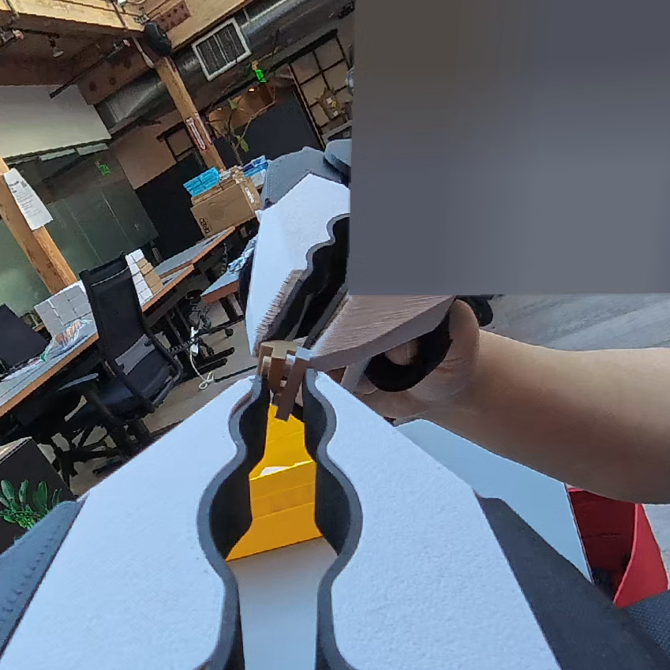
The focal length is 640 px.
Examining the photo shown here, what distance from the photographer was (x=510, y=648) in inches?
2.73

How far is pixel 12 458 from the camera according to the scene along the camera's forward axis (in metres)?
0.565

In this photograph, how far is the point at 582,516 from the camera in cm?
130.6

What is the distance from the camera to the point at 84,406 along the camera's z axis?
2944 millimetres

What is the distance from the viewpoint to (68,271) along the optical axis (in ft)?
16.342

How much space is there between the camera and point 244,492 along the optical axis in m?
0.103

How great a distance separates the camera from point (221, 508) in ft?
0.310
